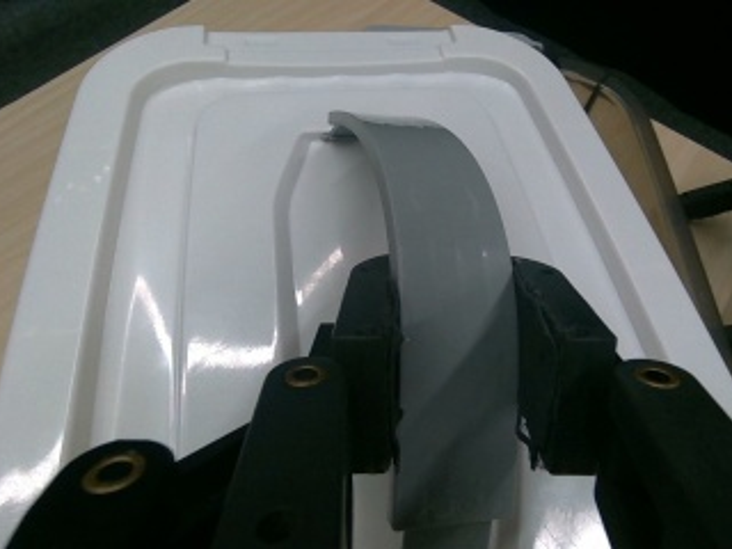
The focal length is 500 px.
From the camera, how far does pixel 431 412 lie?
89 mm

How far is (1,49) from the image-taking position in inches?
53.23

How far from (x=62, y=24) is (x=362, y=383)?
1.70 metres

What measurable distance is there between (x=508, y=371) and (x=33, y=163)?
372mm

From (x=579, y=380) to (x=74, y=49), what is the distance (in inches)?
63.82

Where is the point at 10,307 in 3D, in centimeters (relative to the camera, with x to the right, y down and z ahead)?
(-20.3, 1.9, 30.3)

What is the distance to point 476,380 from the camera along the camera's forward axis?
0.09 meters

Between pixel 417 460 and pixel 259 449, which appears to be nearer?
pixel 259 449

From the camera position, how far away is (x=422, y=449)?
0.291ft

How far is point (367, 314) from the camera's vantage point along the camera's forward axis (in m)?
0.08

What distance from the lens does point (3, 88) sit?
128.7 cm

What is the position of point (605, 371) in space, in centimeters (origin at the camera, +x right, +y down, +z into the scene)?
(3.7, 1.5, 7.3)

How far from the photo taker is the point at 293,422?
0.205 ft

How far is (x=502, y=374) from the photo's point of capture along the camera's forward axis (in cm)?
9.2

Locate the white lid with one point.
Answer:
[188,284]

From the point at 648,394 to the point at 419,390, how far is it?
0.126 ft

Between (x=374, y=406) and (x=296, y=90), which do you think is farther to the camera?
(x=296, y=90)
